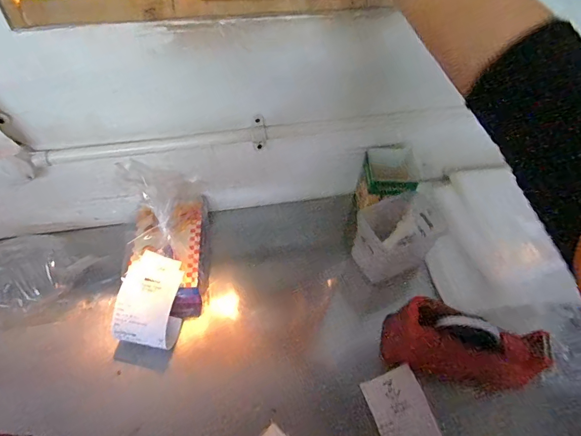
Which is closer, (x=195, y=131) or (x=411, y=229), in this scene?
(x=195, y=131)

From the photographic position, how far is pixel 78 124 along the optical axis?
529 millimetres

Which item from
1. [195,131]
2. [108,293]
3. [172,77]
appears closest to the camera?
[172,77]

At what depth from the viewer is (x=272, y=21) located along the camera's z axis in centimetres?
46.6

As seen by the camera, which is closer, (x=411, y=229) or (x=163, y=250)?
(x=163, y=250)

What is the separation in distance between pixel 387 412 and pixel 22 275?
1.904 ft

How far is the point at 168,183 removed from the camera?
0.622 meters

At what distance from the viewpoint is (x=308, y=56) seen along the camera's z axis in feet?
1.700

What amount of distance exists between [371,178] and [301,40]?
10.52 inches

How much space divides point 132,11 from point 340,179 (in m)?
0.444

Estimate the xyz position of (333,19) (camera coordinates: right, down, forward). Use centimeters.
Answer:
(5.5, -25.5, 47.9)

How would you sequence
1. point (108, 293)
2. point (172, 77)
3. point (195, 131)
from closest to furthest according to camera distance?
point (172, 77) < point (195, 131) < point (108, 293)

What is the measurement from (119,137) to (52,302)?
0.933ft

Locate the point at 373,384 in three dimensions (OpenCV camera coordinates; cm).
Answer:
(11.7, 23.4, 54.9)

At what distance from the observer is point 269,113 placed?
0.573 m

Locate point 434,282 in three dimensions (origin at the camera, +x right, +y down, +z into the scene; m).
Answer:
(0.242, 0.107, 0.651)

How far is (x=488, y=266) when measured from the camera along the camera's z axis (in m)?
0.681

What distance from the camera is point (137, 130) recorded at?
21.84 inches

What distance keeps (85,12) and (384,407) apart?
2.044ft

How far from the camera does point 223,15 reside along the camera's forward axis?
44.1 cm

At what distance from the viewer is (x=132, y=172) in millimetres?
604

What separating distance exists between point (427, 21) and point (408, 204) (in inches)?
15.59

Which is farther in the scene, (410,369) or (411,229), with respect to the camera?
(411,229)
